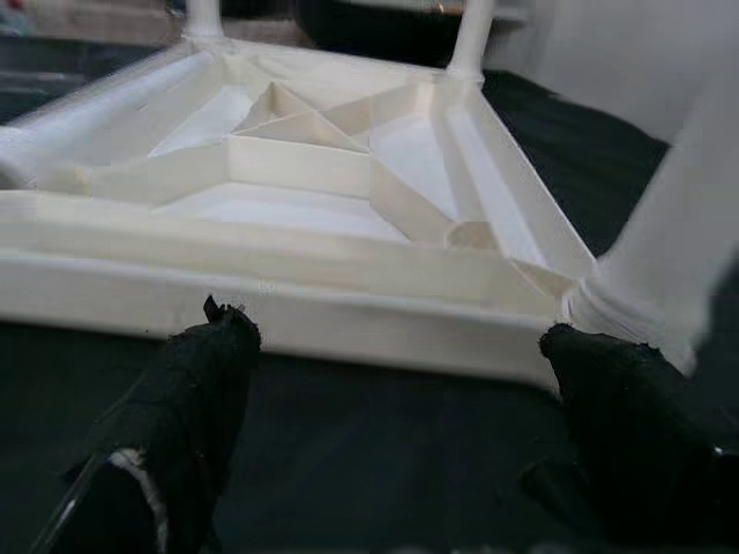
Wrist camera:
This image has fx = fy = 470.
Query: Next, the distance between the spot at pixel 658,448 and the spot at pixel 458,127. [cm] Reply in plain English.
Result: The distance separating the spot at pixel 658,448 and the spot at pixel 458,127 is roughly 40.1 cm.
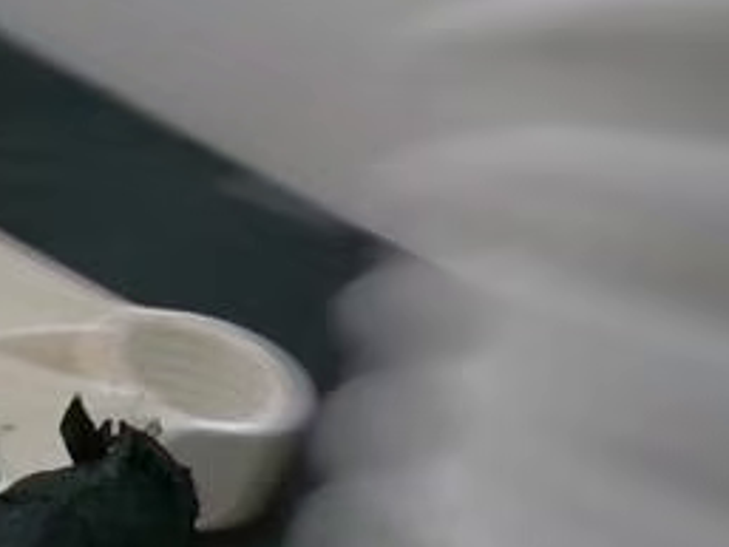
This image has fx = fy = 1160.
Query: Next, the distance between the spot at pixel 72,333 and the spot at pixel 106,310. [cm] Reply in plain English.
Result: The distance separating the spot at pixel 72,333 and the spot at pixel 106,310 is roughly 2.3 cm.
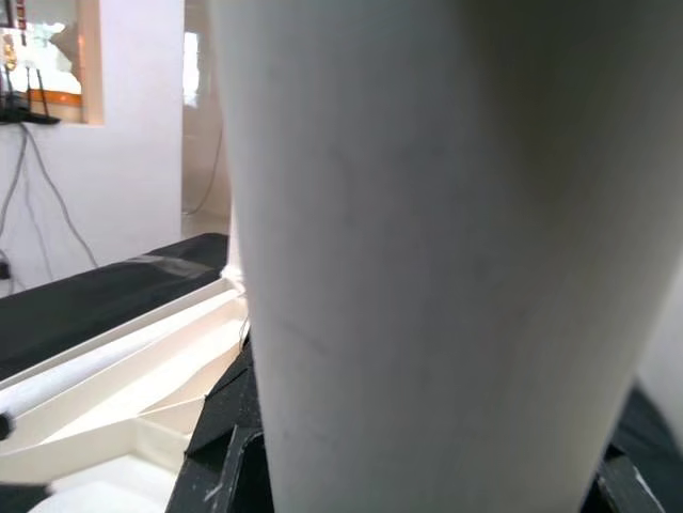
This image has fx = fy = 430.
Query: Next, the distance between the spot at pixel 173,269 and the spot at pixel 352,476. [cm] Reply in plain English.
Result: The distance separating the spot at pixel 173,269 and the spot at pixel 352,476 is roughly 78.0 cm.
